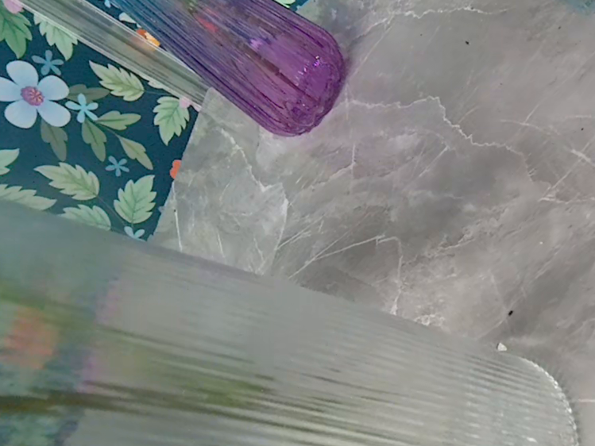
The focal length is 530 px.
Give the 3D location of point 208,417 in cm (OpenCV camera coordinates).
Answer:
(-1.9, 4.4, 14.5)

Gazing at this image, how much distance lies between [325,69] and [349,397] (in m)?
0.42

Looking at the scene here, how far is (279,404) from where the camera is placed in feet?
0.49

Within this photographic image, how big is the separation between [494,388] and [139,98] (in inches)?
35.58

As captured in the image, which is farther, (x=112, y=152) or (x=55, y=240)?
(x=112, y=152)

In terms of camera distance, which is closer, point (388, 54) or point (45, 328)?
point (45, 328)

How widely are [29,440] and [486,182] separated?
239 millimetres

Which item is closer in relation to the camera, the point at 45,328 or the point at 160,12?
the point at 45,328

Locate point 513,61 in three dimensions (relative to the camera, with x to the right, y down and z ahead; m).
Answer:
(0.134, -0.099, 0.325)

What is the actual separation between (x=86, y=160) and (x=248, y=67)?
491 millimetres

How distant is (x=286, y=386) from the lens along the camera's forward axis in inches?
5.99

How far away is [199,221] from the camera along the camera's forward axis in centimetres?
73.5

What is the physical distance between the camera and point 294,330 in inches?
6.24

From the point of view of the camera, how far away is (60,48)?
0.96 meters

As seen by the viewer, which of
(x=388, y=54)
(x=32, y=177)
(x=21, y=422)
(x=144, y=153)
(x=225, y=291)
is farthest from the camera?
(x=144, y=153)

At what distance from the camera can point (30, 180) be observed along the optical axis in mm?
906

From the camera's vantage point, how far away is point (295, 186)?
1.756 ft

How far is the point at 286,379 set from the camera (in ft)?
0.50

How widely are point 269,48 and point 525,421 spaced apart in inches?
16.01

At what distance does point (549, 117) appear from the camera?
27.6 centimetres

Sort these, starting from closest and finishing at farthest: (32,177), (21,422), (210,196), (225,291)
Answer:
(21,422), (225,291), (210,196), (32,177)

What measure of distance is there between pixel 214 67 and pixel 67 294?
0.41 metres

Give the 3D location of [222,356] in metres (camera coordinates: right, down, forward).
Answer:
(-0.016, 0.032, 0.149)
